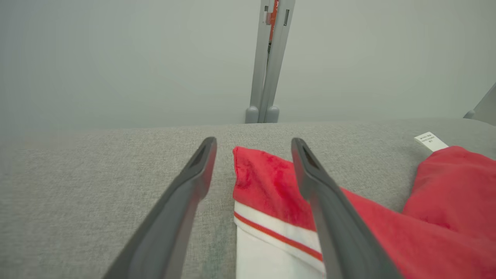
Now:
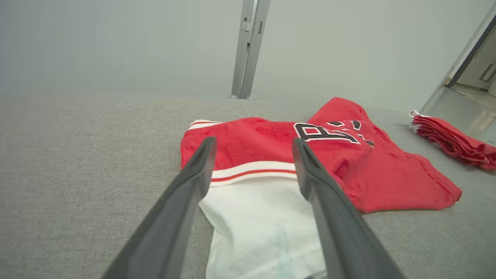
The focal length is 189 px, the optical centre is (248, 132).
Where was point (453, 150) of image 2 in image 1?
out of view
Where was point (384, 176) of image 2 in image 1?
out of view
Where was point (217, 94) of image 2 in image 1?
[232, 106]
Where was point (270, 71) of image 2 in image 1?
[298, 73]
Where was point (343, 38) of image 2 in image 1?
[393, 25]
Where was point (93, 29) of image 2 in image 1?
[71, 37]
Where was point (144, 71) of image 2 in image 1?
[141, 85]
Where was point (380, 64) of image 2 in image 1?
[435, 56]
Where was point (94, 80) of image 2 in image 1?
[82, 100]
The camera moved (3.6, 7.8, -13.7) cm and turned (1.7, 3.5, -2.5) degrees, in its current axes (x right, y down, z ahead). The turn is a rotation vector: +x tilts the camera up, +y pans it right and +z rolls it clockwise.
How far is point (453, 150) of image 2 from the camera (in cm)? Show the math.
In image 1: out of view, so can't triangulate
Depth by eye: about 35.7 cm
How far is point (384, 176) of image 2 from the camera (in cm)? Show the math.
In image 1: out of view, so can't triangulate
Depth by eye: about 26.6 cm
